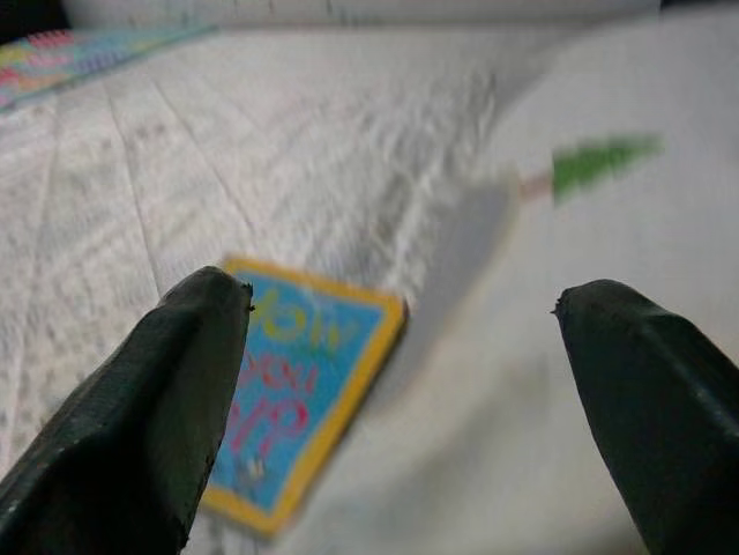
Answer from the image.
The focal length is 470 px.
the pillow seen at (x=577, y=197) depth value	19.7 centimeters
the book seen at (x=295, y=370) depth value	30.7 centimeters
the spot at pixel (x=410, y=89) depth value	81.3 centimeters
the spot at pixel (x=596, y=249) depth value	17.0 centimeters
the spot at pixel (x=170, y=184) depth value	56.7 centimeters
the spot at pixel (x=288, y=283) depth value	38.4 centimeters
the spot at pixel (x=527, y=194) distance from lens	22.3 centimeters
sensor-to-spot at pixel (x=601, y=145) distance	21.5 centimeters
